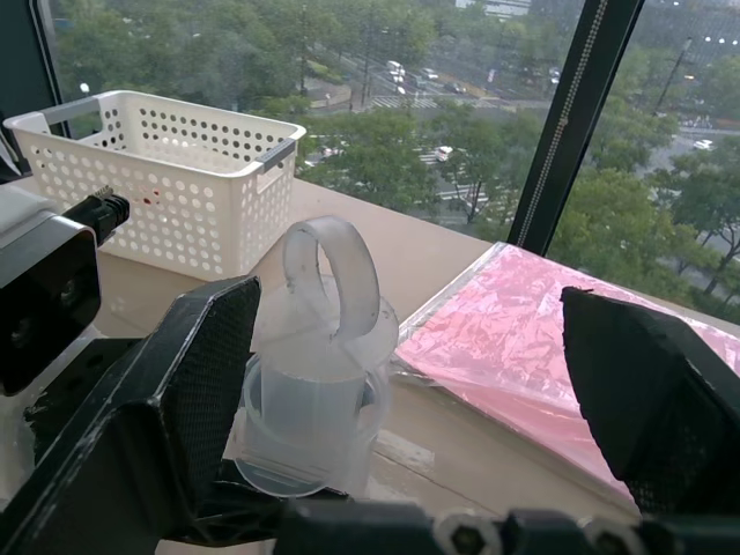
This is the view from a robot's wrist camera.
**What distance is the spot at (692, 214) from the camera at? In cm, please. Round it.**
approx. 80 cm

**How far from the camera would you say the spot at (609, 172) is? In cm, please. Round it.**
approx. 81 cm

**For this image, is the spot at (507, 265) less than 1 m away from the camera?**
yes

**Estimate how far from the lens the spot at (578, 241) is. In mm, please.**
approx. 882 mm

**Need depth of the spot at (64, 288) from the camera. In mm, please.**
approx. 133 mm

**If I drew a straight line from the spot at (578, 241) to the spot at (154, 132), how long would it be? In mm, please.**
approx. 755 mm

